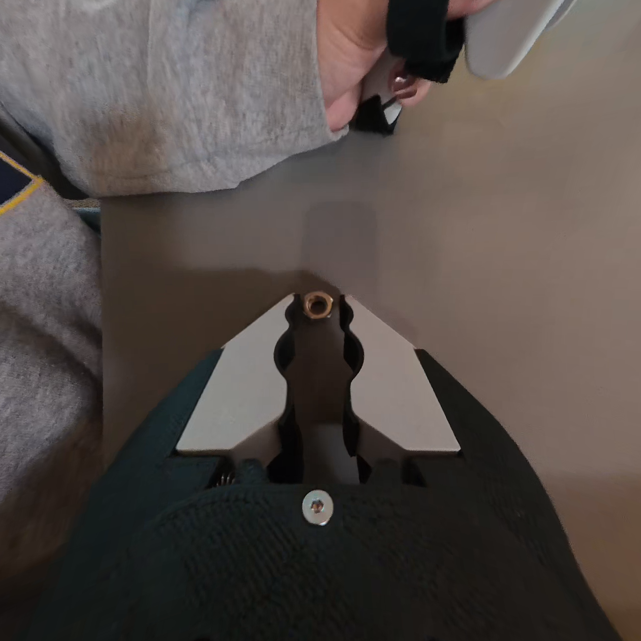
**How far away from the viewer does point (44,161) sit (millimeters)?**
The camera is 194 millimeters from point (44,161).

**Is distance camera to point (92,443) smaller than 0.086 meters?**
no

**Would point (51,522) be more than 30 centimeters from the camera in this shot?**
no

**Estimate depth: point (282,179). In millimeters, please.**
That's 186 millimeters.

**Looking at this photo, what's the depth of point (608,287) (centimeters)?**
About 15.2 centimeters.

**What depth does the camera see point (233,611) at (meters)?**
It's 0.039 meters away.

